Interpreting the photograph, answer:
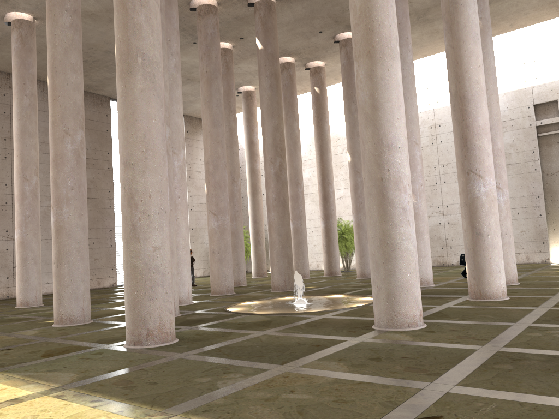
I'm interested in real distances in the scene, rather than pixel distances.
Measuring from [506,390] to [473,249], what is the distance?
686 centimetres

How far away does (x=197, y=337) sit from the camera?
27.3ft

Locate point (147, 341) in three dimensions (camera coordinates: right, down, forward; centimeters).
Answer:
(-210, 210, 770)

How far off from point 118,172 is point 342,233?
1296cm

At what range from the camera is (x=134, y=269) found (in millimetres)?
7808

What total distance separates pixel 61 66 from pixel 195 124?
20596 mm

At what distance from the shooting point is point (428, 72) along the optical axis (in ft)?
84.1

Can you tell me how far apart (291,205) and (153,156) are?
14.8 m

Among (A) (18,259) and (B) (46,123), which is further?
(B) (46,123)

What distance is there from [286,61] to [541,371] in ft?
67.4

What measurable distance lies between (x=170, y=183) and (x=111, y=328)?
3.60 m

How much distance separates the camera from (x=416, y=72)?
85.4 ft

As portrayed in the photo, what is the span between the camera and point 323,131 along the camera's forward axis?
23.6 m

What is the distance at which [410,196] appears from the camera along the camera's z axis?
8067 mm

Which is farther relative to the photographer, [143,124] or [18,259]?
[18,259]

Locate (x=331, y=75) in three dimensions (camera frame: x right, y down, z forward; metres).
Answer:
(2.75, -7.17, 25.79)

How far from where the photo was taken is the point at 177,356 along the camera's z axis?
6.85 metres

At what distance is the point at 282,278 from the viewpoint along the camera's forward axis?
53.7 feet

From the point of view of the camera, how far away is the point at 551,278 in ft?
48.6

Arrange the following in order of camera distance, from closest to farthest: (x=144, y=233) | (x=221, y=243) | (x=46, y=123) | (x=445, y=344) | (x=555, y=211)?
(x=445, y=344), (x=144, y=233), (x=221, y=243), (x=555, y=211), (x=46, y=123)

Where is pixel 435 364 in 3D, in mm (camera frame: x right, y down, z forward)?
(1771, 1759, 5482)

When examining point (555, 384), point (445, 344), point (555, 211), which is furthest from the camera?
point (555, 211)

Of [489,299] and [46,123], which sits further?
[46,123]
